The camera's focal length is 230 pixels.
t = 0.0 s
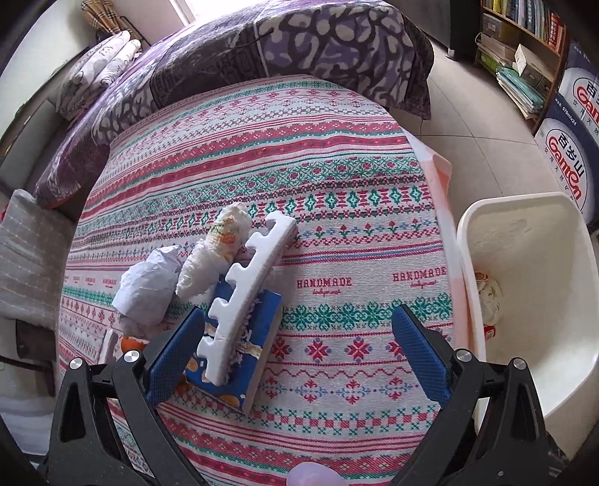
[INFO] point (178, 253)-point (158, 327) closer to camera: Point (158, 327).
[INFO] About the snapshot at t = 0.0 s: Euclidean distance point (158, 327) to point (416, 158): 29.4cm.
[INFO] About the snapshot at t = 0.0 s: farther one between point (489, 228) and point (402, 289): Point (489, 228).
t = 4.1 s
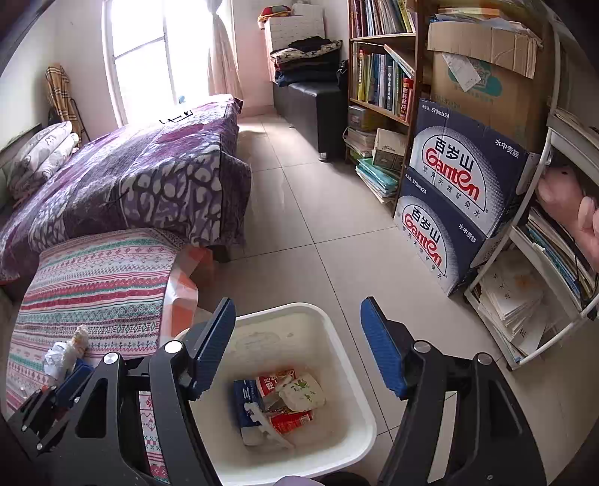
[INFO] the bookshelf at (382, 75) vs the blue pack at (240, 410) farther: The bookshelf.
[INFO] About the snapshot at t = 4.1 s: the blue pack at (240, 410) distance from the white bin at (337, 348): 26.7cm.
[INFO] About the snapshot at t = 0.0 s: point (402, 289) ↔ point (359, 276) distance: 3.3cm.
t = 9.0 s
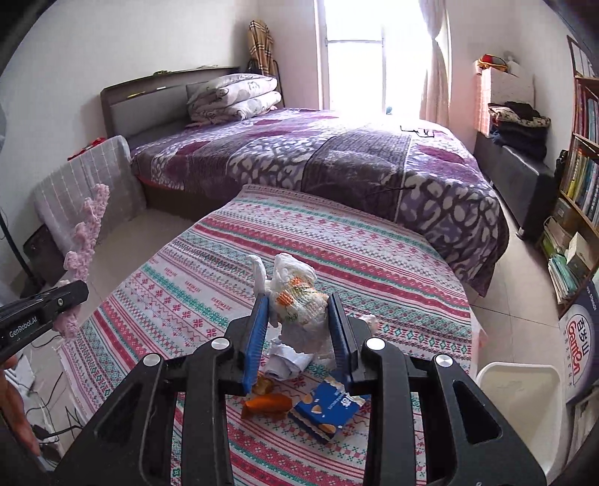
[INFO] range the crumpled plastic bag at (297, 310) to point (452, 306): 32.1cm.
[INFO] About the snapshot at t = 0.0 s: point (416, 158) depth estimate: 18.7cm.
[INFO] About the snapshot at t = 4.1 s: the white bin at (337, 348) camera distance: 25.9cm.
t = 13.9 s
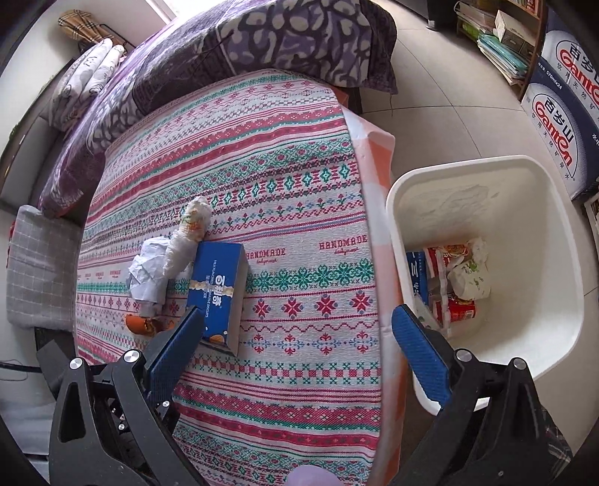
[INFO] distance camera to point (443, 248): 35.0cm.
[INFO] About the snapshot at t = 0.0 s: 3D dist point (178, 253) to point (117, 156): 37.5cm.
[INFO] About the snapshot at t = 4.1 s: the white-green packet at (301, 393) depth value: 38.6cm.
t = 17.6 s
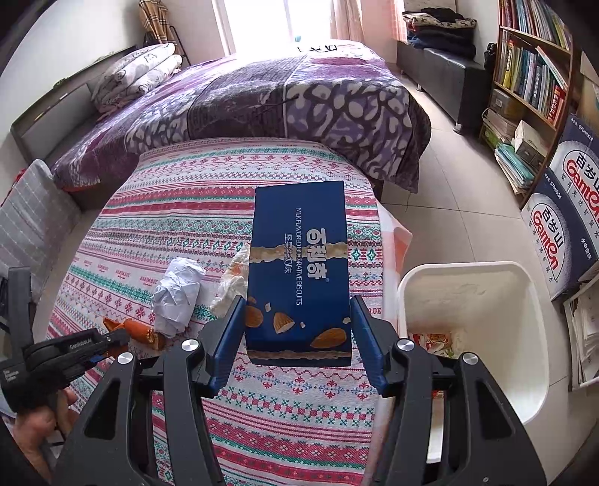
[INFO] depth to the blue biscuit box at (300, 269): 12.0cm.
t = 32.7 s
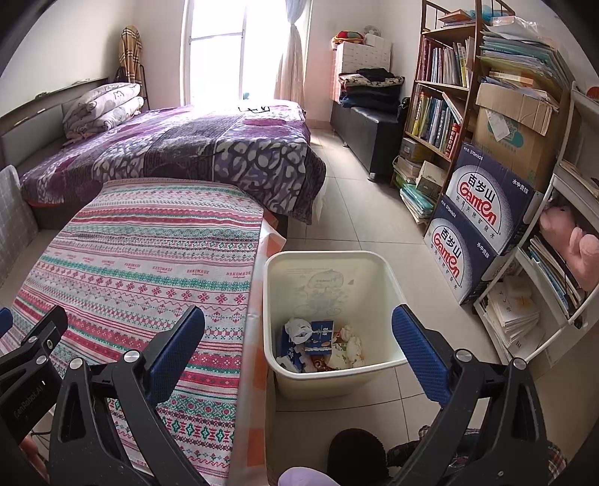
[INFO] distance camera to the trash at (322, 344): 46.0cm.
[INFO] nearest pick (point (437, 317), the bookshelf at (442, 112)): Point (437, 317).
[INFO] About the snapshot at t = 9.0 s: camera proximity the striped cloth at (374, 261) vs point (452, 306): Point (452, 306).
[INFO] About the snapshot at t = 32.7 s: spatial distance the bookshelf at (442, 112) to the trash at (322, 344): 107.3cm.
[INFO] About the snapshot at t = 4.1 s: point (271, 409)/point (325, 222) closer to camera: Point (271, 409).
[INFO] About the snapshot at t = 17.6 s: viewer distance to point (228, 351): 8.3cm.
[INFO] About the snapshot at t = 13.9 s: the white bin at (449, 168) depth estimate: 17.4cm.
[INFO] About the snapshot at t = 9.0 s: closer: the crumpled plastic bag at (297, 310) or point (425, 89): The crumpled plastic bag at (297, 310).
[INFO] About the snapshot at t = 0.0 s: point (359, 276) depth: 16.3cm.
